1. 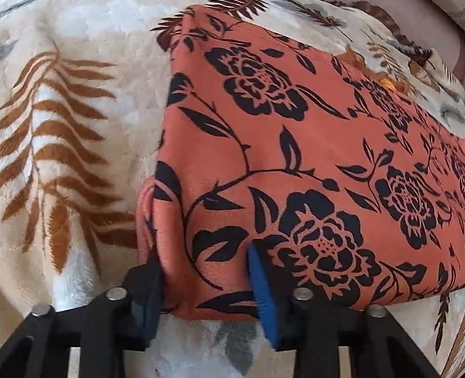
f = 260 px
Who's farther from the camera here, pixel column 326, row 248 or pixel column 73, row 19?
Pixel column 73, row 19.
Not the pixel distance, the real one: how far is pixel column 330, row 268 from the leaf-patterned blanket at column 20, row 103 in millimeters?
Approximately 212 mm.
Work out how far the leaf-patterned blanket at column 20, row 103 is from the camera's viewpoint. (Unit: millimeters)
Approximately 117 mm.
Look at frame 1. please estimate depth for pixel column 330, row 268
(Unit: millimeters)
Approximately 122 mm.
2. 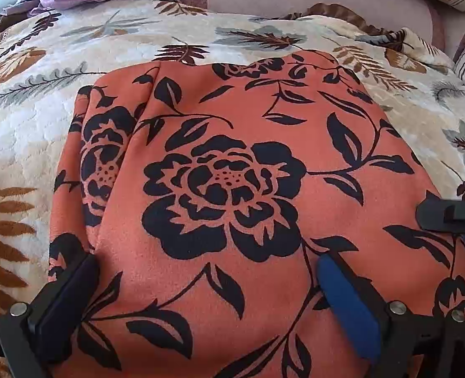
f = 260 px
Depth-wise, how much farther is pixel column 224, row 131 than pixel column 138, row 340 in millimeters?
Approximately 62 mm.
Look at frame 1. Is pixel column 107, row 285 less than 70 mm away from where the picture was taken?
No.
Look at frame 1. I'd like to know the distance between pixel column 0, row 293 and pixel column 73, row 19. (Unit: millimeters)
Approximately 246 mm.
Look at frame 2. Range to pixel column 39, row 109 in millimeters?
Approximately 194 mm.
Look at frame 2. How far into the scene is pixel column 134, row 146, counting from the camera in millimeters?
Approximately 120 mm.
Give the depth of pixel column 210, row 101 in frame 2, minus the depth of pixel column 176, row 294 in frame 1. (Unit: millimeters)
57 mm.
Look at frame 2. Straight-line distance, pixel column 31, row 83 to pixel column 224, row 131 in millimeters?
Approximately 275 mm.
